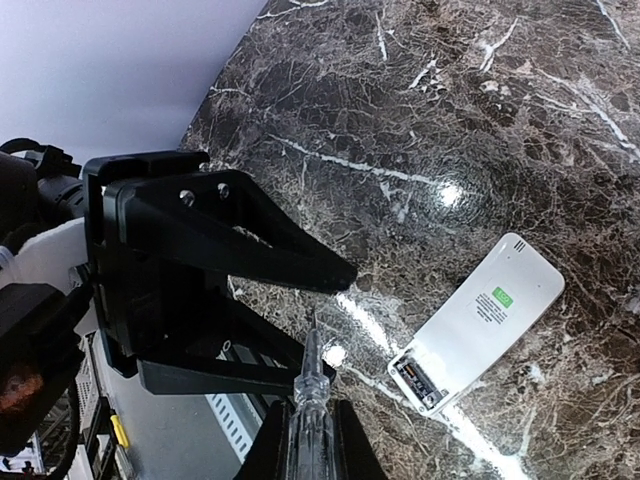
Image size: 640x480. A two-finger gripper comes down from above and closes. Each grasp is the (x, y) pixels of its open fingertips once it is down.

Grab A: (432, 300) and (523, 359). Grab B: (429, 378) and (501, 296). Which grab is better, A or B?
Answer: A

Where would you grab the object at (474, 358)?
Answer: [[440, 292], [511, 370]]

